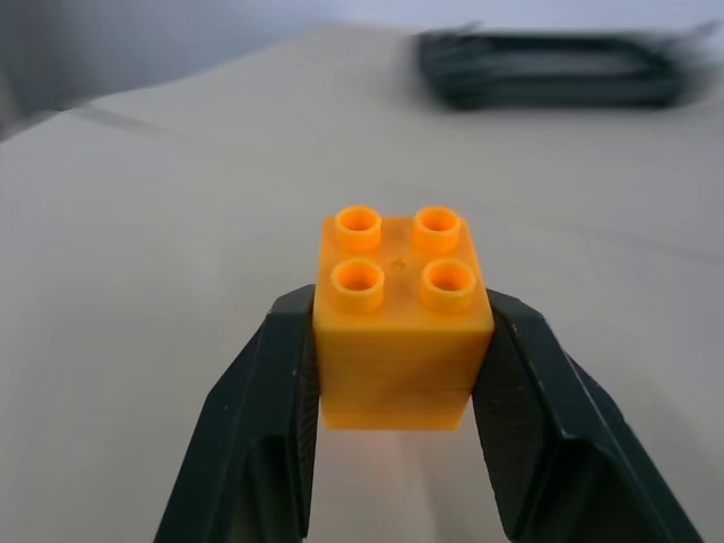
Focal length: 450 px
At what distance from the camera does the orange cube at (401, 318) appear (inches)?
about 3.0 in
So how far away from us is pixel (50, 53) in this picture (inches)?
about 33.5 in
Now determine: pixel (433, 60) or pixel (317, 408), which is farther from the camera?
pixel (433, 60)
